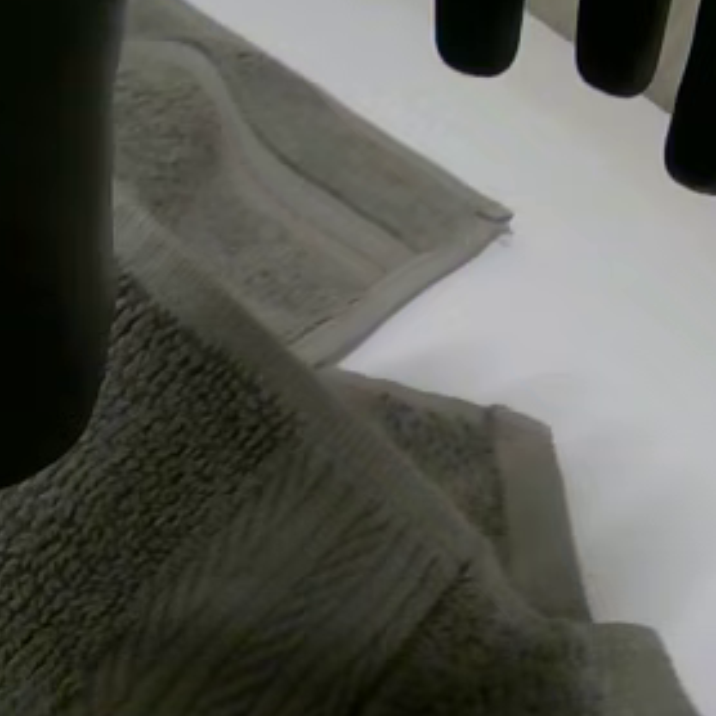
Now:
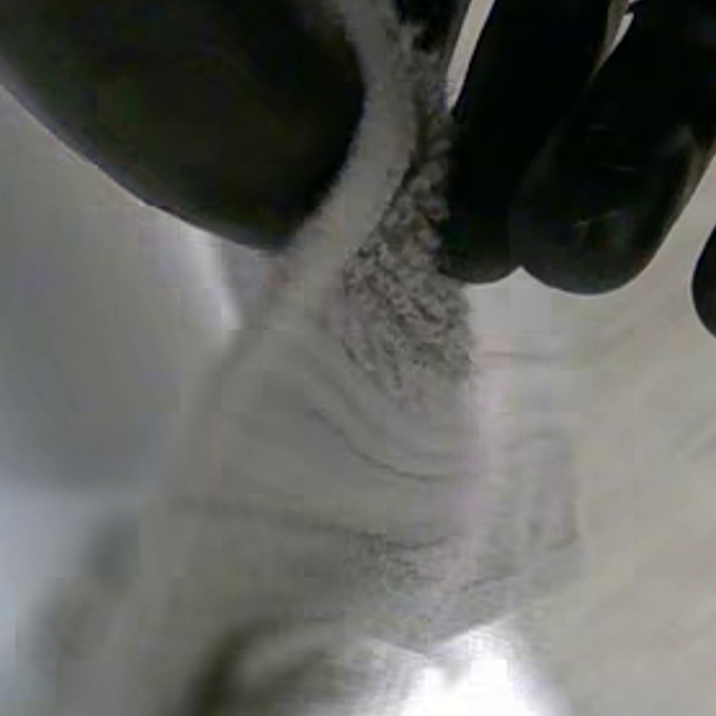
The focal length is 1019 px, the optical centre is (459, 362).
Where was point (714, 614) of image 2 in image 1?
out of view
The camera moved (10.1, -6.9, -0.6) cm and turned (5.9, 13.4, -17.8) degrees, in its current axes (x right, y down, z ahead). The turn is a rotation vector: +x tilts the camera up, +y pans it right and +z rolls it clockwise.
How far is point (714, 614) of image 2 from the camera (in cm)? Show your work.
Same point in image 1: out of view, so can't triangulate
Depth ≈ 59.9 cm
